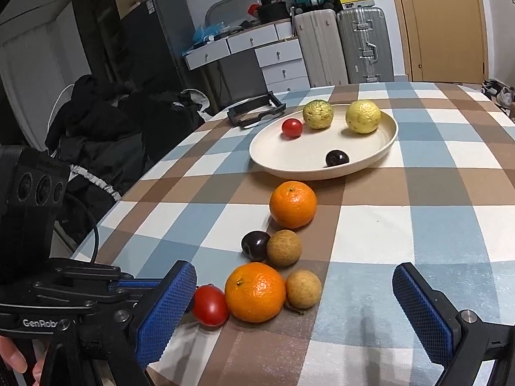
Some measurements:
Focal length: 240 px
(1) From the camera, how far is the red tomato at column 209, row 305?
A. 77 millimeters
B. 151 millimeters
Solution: B. 151 millimeters
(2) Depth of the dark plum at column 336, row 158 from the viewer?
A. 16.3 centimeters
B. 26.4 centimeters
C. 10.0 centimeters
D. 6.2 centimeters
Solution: B. 26.4 centimeters
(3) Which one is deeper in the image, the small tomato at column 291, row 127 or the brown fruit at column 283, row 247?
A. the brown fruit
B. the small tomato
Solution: B. the small tomato
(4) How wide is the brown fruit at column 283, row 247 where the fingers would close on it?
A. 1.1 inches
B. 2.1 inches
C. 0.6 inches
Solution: A. 1.1 inches
